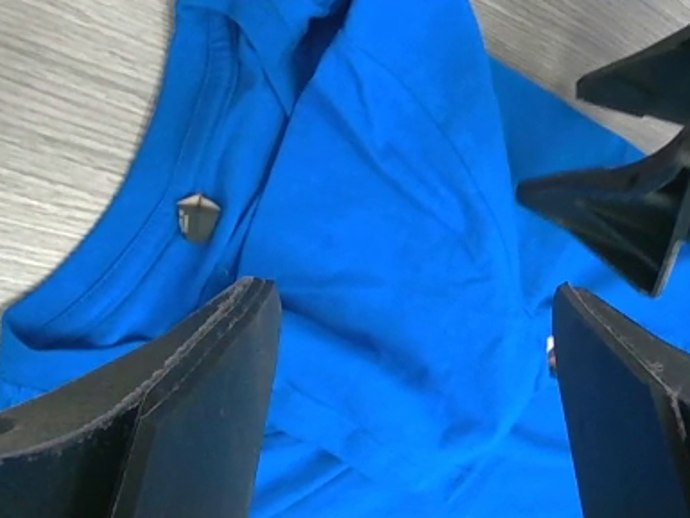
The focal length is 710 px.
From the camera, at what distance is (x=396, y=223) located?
320 millimetres

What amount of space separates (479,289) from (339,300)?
0.07 metres

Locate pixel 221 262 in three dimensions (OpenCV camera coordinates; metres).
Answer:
(-0.049, 0.001, 0.291)

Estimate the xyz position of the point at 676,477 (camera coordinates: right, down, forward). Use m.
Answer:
(0.037, 0.024, 0.076)

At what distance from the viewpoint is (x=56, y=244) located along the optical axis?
0.27m

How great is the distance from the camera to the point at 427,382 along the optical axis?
33.3 centimetres

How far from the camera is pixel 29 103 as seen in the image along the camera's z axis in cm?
25.3

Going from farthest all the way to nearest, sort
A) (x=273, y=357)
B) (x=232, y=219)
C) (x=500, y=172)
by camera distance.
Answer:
(x=500, y=172)
(x=232, y=219)
(x=273, y=357)

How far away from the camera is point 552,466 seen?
0.42 m

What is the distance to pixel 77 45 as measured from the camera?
25.5 cm

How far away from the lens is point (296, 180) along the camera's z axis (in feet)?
0.97

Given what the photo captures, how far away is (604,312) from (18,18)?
0.22 m

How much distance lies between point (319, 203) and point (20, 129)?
0.11 meters

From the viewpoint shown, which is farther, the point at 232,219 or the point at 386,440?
the point at 386,440

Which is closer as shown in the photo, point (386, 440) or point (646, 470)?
point (646, 470)

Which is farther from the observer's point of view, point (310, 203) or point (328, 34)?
point (310, 203)

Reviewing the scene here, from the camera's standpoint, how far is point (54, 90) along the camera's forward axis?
255 mm

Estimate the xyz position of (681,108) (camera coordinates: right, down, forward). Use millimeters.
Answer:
(164, -73, 322)

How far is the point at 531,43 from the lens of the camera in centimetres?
34.1

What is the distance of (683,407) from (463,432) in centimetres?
27.2

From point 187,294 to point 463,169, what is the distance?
126 millimetres

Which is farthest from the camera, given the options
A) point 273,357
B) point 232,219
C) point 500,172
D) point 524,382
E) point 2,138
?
point 524,382

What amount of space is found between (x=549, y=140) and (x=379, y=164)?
0.339 feet
